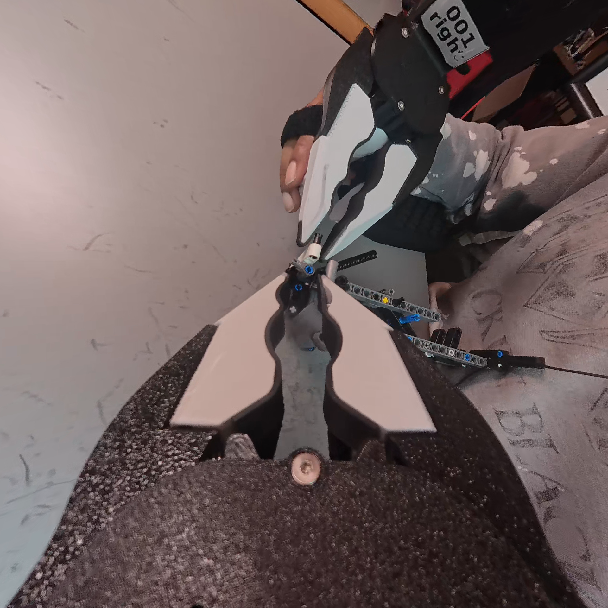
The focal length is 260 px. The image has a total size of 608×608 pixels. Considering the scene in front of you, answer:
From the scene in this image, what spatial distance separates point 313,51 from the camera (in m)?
0.366

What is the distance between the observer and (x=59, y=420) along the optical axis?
131 millimetres

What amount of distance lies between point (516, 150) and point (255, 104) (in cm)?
31.5

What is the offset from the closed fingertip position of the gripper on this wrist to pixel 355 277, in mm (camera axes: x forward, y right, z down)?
(114, 54, -14)

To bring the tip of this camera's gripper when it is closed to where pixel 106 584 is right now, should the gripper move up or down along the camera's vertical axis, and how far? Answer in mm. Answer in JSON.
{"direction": "down", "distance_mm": 56}

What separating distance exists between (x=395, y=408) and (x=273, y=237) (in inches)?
7.62

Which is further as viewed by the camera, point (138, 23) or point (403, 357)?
point (138, 23)

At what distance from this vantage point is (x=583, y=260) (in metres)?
0.194

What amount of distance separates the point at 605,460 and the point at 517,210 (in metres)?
0.279

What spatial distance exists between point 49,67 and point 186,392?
271 mm

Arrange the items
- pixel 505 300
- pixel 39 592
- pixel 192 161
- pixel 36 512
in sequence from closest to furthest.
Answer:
pixel 39 592
pixel 36 512
pixel 192 161
pixel 505 300

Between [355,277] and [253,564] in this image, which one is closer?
[253,564]

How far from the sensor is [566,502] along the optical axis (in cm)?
16.1

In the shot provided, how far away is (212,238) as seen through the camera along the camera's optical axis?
203 mm

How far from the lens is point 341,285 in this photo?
0.164 m

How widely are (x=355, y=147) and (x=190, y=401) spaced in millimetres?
167

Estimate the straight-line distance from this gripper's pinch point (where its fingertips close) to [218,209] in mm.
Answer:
114

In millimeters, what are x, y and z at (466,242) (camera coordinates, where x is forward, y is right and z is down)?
(1232, 786, -296)

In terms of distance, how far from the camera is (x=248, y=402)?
6.9 cm

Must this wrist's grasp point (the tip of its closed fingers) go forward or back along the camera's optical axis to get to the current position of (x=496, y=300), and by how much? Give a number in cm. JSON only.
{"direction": "forward", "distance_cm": 9.5}

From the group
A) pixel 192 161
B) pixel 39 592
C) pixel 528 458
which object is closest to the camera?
pixel 39 592

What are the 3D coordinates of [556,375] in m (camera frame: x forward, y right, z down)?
(0.186, 0.184, 0.052)

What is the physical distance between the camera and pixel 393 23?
159 millimetres

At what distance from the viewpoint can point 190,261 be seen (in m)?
0.189

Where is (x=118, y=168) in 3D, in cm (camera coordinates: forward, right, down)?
(18.5, -13.5, -9.8)

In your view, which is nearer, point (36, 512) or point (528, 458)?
point (36, 512)

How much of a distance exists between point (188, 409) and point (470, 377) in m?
0.250
